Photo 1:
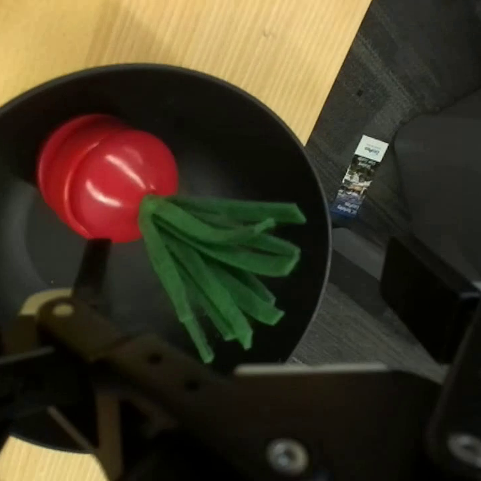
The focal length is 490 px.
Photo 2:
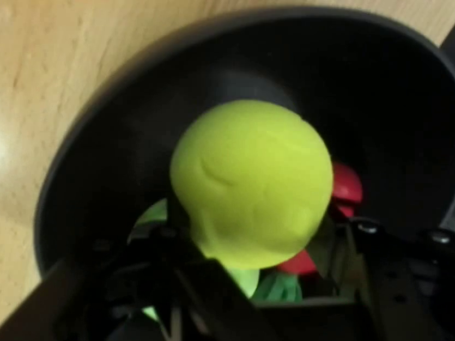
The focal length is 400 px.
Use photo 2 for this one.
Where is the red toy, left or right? right
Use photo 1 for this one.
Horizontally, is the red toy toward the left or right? left
